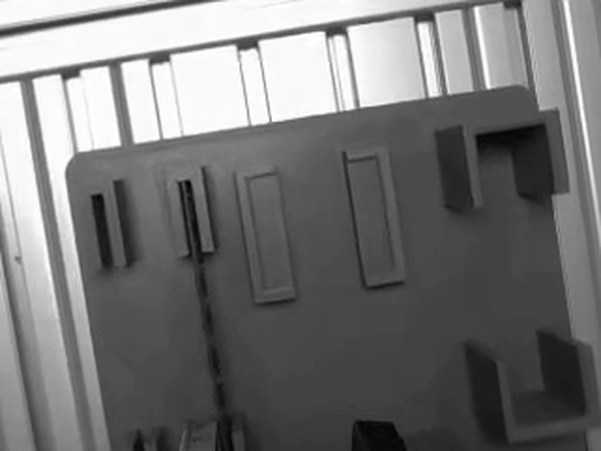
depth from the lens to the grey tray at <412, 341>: 12.9 inches
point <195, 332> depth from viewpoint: 12.5 inches
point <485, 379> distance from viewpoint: 12.3 inches
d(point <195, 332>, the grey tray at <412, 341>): 3.7 inches
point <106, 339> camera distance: 12.4 inches
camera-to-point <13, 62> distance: 12.3 inches
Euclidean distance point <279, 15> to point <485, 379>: 7.0 inches
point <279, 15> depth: 12.8 inches
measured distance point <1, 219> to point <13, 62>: 2.7 inches
